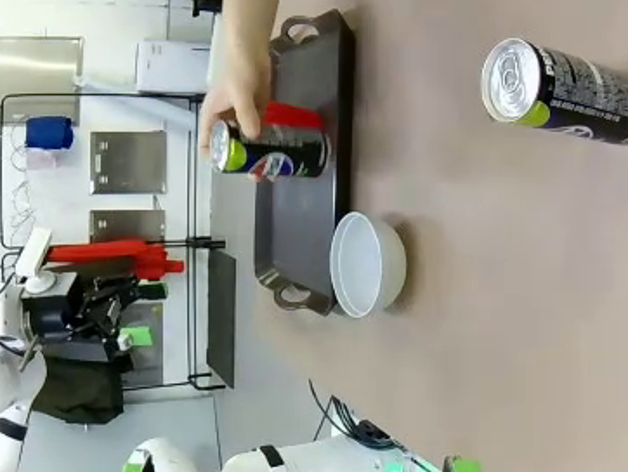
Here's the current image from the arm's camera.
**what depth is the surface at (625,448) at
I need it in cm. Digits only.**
39.5

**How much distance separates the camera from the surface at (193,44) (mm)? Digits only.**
3994

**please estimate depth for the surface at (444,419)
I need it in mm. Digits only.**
597

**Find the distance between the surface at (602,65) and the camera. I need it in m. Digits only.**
0.419

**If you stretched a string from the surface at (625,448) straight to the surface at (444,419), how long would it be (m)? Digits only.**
0.225

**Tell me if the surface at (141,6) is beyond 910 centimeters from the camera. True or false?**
False.

